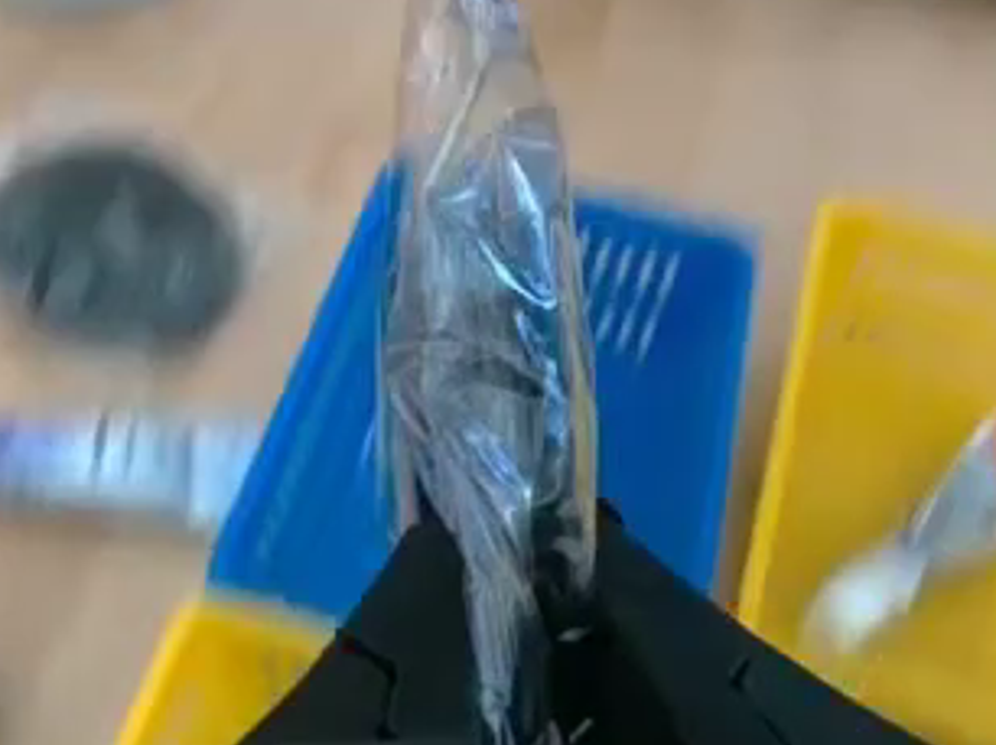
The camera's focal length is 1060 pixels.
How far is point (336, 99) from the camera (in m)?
0.413
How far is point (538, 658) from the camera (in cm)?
8.4
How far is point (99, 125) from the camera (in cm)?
39.7
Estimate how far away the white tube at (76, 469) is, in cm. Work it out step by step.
Actual span ≈ 2.7 cm
Edge pixels: (74, 512), (79, 418)
Span in the image = √((79 − 74)² + (512 − 418)²) = 94 px
Depth = focal length × actual span / span in the image = 1060 × 2.7 / 94 = 30.4 cm
